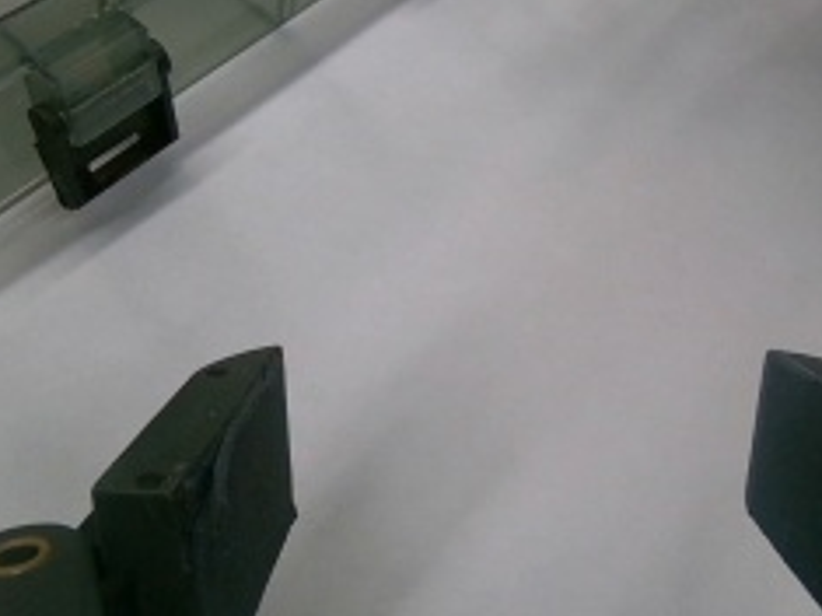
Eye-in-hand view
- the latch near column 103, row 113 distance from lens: 13 cm.
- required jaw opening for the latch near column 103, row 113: 3 cm.
